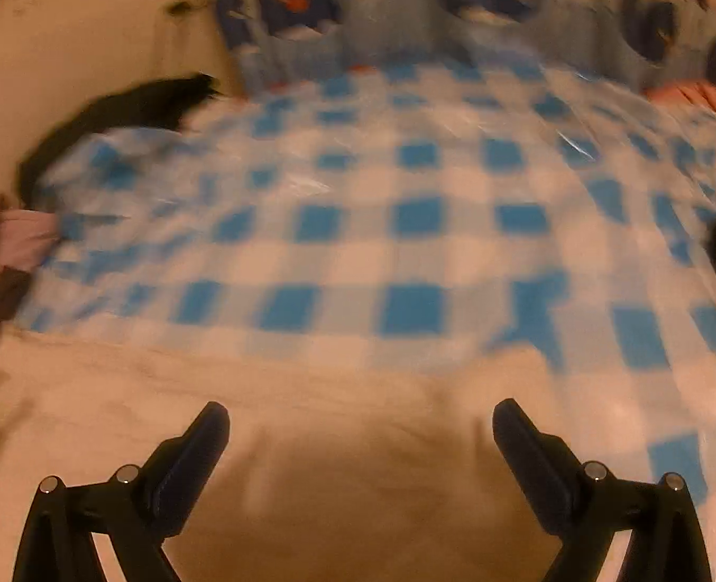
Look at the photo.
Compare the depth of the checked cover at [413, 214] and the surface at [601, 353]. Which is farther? The checked cover at [413, 214]
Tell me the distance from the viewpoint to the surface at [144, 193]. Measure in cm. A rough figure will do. 44cm
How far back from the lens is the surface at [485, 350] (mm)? 219mm
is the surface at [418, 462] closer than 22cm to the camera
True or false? True
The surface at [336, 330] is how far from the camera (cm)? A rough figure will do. 27cm
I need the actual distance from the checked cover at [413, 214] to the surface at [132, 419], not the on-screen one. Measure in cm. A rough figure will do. 33cm
